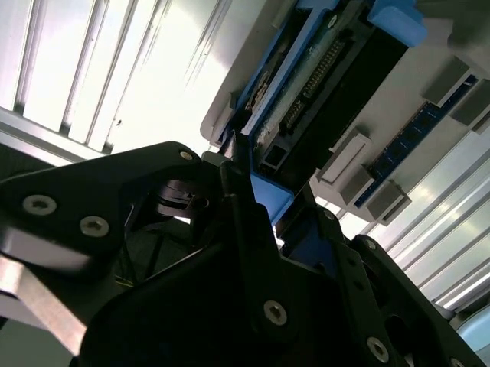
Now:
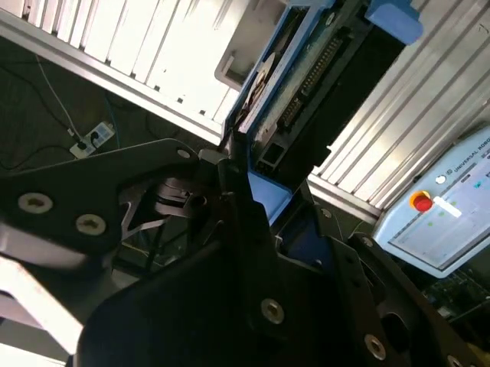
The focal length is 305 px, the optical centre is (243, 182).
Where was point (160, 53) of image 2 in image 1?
[107, 96]
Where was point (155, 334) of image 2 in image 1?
on the gripper
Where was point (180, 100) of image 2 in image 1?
hidden
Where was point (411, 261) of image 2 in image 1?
out of view
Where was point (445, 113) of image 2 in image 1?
out of view
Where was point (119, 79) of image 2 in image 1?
[42, 138]
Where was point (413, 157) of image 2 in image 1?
out of view
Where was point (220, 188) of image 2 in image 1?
on the gripper
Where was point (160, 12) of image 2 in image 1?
[100, 26]
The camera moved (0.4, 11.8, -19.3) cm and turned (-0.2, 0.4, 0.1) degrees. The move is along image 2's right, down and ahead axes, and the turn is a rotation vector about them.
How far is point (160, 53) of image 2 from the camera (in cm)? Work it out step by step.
Match in image 1: (107, 96)
Lens distortion: small
Without the rotation = (107, 96) rotated by (0.2, -0.4, -0.1) degrees = (104, 95)
Parallax in x = 104 - 160 = -56 px
Pixels from centre = 104 - 243 = -139 px
Depth = (focal length * move right - pixels from centre * move ahead) / parallax = (305 * 0.4 - (-139) * (-19.3)) / (-56) = (122 - 2682.7) / (-56) = -2560.7 / (-56) = 45.7 cm
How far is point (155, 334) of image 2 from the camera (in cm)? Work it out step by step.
Match in image 1: it moves with the camera, so can't triangulate
Estimated depth ≈ 5.6 cm
